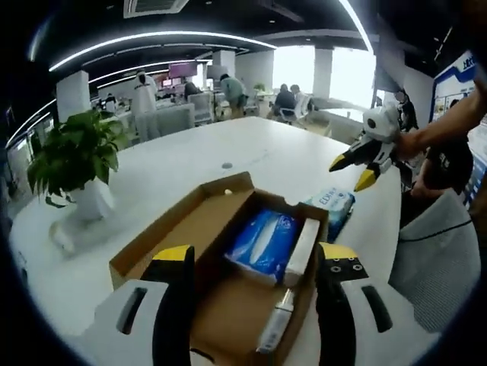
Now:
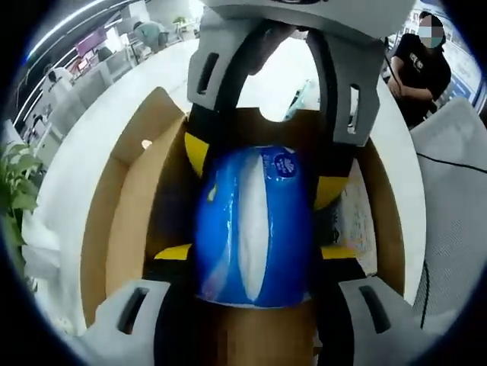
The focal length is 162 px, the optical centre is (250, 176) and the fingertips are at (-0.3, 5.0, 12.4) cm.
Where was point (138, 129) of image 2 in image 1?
[226, 183]
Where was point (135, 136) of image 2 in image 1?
[223, 185]
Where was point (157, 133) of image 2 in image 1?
[236, 189]
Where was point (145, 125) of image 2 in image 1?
[232, 184]
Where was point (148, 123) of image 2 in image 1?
[234, 184]
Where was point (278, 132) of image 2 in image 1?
[289, 210]
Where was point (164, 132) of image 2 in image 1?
[240, 191]
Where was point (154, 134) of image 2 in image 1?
[234, 189]
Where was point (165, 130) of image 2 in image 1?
[241, 190]
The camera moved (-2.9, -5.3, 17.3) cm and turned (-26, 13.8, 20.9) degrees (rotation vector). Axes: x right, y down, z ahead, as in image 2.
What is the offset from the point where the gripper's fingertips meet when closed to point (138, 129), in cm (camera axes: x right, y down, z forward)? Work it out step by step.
Same point in image 1: (226, 183)
Lens distortion: too large to triangulate
Depth ≈ 14.1 cm
Right of the camera ≈ -12.4 cm
Down from the camera ≈ -5.2 cm
From the fingertips = (right, down, depth) - fingertips = (-12.4, -5.2, 14.1) - (-0.3, 5.0, 12.4) = (-12.1, -10.2, 1.7) cm
Between the fingers? no
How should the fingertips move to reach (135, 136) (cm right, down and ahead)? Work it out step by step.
Same point in image 1: (223, 185)
Lens distortion: too large to triangulate
Depth ≈ 14.9 cm
Right of the camera ≈ -13.3 cm
Down from the camera ≈ -4.7 cm
From the fingertips = (right, down, depth) - fingertips = (-13.3, -4.7, 14.9) - (-0.3, 5.0, 12.4) = (-13.0, -9.7, 2.5) cm
Between the fingers? no
